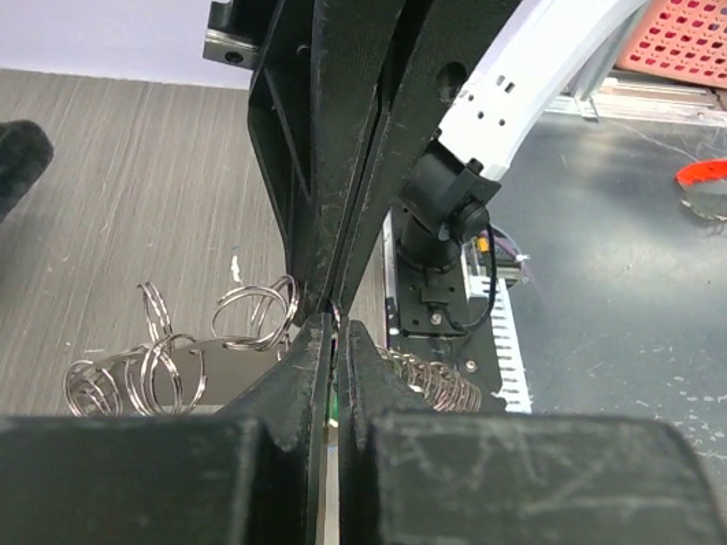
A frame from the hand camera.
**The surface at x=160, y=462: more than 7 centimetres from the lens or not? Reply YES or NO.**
NO

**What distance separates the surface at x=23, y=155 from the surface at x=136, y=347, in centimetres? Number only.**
18.9

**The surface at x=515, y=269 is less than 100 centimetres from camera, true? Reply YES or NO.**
YES

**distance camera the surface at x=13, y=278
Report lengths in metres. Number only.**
0.498

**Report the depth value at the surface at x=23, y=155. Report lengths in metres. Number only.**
0.434

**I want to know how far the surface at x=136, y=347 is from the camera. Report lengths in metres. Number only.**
0.475

